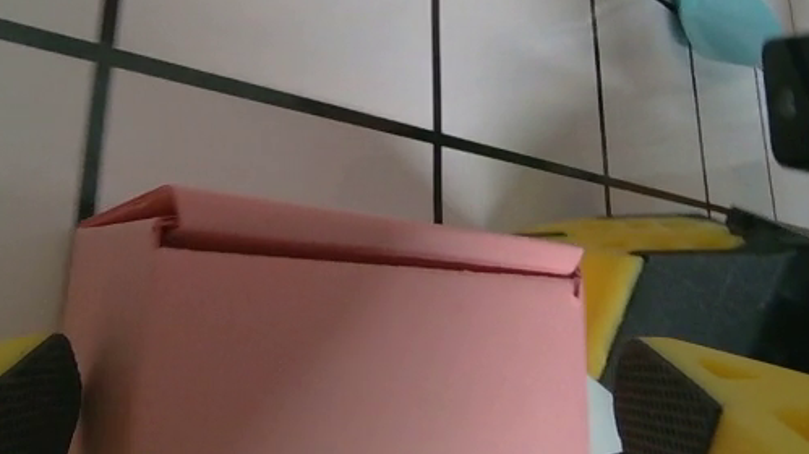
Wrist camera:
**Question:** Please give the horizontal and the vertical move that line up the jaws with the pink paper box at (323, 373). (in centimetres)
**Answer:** The planar move that aligns the end effector with the pink paper box at (323, 373) is 0.4cm left and 0.5cm down.

